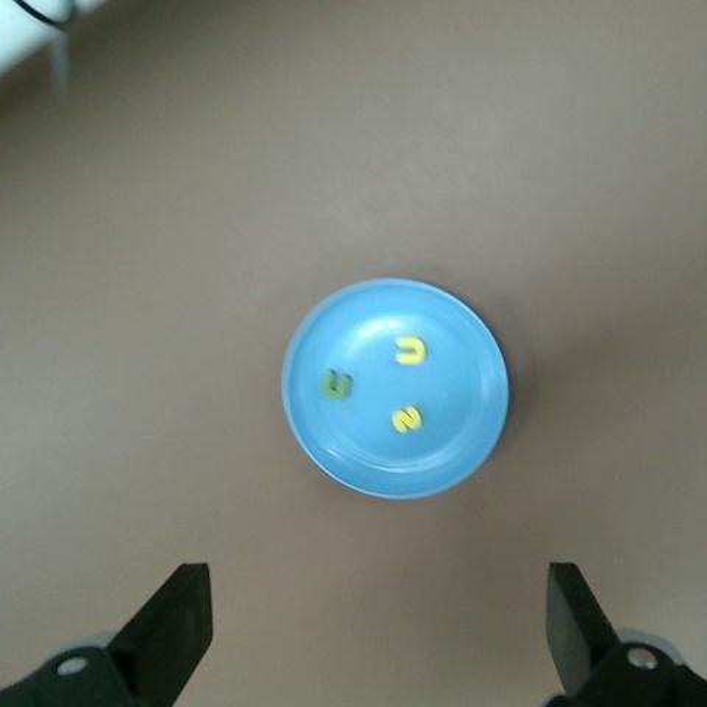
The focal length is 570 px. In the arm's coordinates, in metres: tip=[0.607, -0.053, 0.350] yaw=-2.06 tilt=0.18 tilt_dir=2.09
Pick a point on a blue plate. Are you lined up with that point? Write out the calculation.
Blue plate: at (394, 379)
Spot straight below the gripper: (442, 337)
Offset right in the picture ≈ -0.043 m
Offset up in the picture ≈ -0.038 m
Picture right, in the arm's axes = (cos(yaw), sin(yaw)) = (cos(-2.06), sin(-2.06)) = (-0.470, -0.883)
Picture up, in the arm's axes = (-sin(yaw), cos(yaw)) = (0.883, -0.470)
Move = offset right × picture right + offset up × picture up = -0.043 × (-0.470, -0.883) + (-0.038) × (0.883, -0.470) = (-0.013, 0.056) m
Target = tip + move = (0.607, -0.053) + (-0.013, 0.056) = (0.594, 0.003) m
Distance to move = √((-0.013)² + 0.056²) = 0.057 m
Lined up (within 0.02 m)? 0.057 ≥ 0.02, so no
